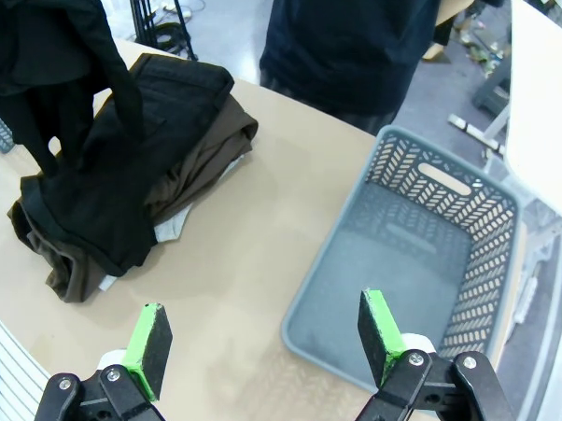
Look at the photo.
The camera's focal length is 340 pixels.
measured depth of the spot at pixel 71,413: 7 cm
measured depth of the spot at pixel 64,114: 29 cm
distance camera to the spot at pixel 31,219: 38 cm
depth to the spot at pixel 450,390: 8 cm
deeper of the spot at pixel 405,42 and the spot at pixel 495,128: The spot at pixel 495,128
